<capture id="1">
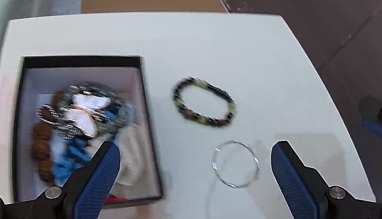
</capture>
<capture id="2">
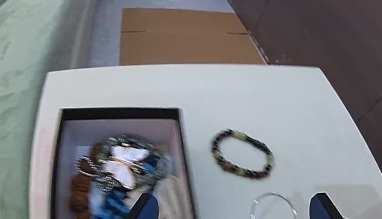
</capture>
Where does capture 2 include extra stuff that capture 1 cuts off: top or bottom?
Top.
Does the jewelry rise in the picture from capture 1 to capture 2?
No.
